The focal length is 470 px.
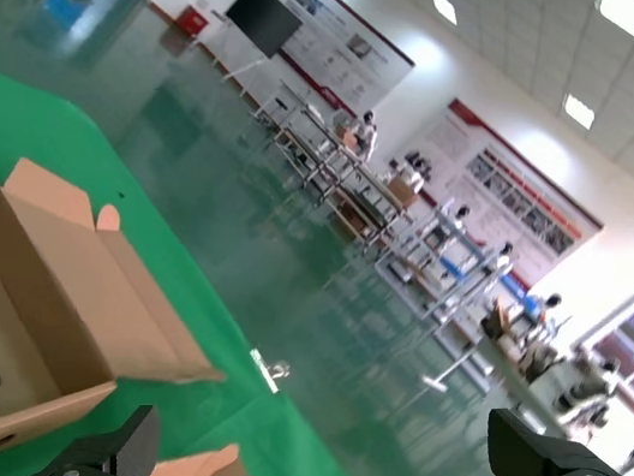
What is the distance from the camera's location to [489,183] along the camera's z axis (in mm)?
4812

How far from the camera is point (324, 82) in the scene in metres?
5.370

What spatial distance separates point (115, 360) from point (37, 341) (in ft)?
0.249

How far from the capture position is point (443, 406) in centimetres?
322.4

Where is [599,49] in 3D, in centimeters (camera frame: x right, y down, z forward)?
(214.3, -142.5, 353.3)

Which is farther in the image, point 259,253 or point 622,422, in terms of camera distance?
point 622,422

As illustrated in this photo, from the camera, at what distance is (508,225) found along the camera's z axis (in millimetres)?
4683

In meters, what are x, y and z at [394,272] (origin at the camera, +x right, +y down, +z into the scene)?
(0.773, 0.341, 4.742)

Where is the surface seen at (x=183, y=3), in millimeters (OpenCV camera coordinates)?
(-1592, -2792, 5464)

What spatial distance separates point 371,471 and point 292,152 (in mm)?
3785

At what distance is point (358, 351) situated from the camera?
2.902m

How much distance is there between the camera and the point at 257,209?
3498 millimetres

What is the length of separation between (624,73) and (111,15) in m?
4.442

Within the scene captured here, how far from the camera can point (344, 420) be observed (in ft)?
7.301

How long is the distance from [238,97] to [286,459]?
17.849 feet

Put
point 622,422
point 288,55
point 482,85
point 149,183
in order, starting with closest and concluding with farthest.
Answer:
point 149,183
point 622,422
point 482,85
point 288,55

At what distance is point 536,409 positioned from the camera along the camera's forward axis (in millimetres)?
2740

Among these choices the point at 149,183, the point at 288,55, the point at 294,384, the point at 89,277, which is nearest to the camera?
the point at 89,277

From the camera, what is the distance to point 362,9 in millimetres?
5450

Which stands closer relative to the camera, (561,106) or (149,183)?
(149,183)

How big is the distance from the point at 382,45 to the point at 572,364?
3.996 meters

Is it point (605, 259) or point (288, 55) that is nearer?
point (605, 259)

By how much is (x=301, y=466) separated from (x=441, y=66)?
5.223 metres
